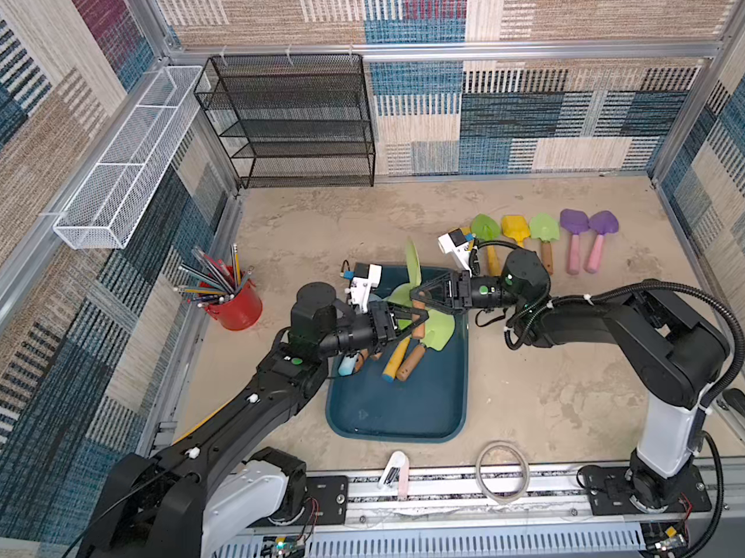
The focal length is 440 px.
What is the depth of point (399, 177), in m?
1.26
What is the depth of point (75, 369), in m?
0.71
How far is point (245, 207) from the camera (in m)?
1.20
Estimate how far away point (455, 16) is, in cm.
91.6
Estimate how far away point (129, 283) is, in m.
0.84
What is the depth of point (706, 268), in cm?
107.4
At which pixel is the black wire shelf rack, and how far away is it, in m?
(278, 119), 1.110 m
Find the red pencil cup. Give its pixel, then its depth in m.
(248, 301), 0.981 m
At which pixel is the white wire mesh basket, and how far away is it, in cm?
(107, 208), 71.8 cm
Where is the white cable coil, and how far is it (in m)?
(500, 501), 0.743 m
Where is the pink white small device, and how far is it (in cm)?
(395, 479), 75.7 cm
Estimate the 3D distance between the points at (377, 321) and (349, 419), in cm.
26.9
